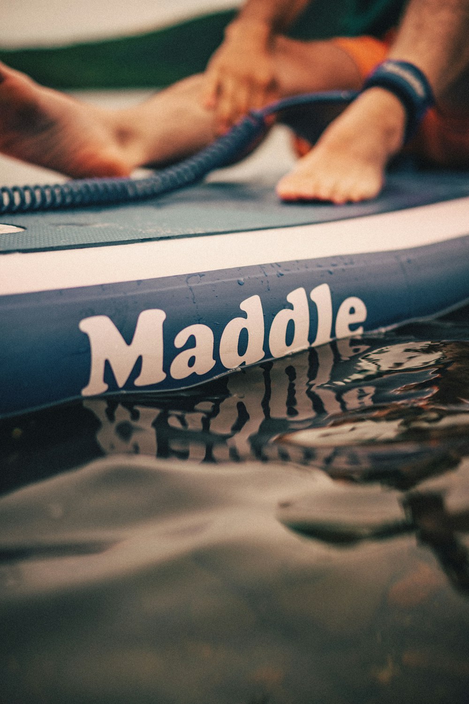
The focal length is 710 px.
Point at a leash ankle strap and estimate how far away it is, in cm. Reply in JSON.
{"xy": [404, 89], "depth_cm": 78.5}
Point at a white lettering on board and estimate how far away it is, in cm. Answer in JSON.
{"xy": [205, 341], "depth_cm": 53.6}
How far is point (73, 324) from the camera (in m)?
0.498
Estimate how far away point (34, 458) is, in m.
0.466
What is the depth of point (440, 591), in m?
0.394
